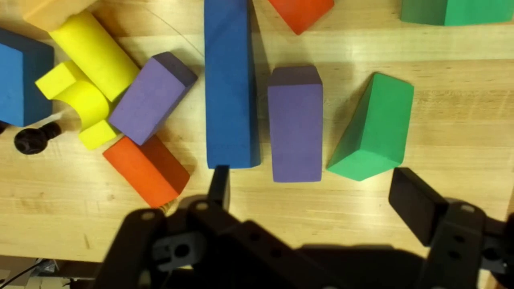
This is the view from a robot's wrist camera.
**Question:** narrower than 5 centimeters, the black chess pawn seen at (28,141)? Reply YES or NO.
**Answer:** YES

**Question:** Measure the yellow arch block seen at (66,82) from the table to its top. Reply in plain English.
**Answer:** It's 3.9 centimeters tall.

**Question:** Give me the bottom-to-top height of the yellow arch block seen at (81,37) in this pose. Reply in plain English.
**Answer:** I'd say 3.8 centimeters.

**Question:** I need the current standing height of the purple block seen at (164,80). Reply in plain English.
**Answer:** I'd say 3.9 centimeters.

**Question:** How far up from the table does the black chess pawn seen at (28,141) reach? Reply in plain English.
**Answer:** It's 4.3 centimeters tall.

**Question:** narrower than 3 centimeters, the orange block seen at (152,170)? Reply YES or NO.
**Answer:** NO

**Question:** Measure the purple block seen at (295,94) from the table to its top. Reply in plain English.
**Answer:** It stands 7.8 centimeters high.

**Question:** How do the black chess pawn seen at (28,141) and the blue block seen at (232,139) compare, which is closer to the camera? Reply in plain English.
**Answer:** The blue block is closer.

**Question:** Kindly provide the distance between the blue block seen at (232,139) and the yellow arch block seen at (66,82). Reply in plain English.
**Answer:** Looks like 15.5 centimeters.

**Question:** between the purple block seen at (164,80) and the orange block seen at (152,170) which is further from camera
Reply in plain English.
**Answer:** The farther one is the orange block.

